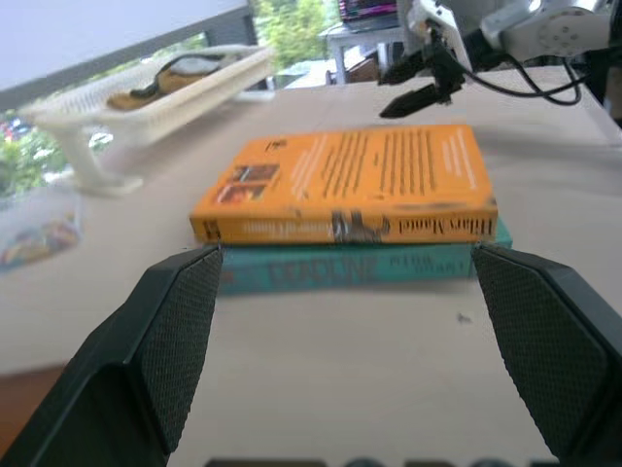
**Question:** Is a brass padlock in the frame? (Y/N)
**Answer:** N

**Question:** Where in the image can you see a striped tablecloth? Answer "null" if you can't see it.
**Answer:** null

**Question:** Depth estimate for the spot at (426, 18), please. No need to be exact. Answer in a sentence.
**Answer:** Looking through the camera, the spot at (426, 18) is about 377 mm away.

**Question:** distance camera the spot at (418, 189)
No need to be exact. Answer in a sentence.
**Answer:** The depth of the spot at (418, 189) is 291 mm.

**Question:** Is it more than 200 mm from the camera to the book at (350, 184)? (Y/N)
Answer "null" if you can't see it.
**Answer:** Y

